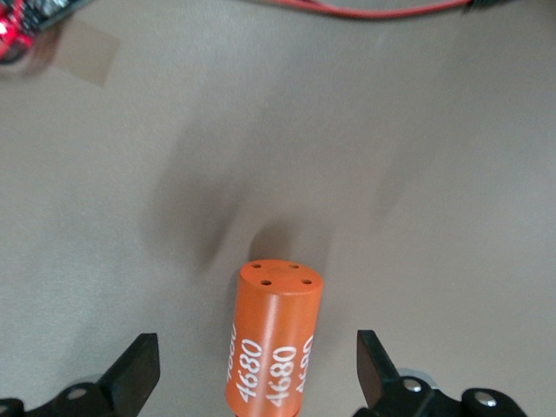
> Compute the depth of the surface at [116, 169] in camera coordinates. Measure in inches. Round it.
7 in
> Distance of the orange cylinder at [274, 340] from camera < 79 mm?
No
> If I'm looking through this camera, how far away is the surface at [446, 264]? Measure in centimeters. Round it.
23 cm
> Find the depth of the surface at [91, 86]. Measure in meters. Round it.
0.16 m
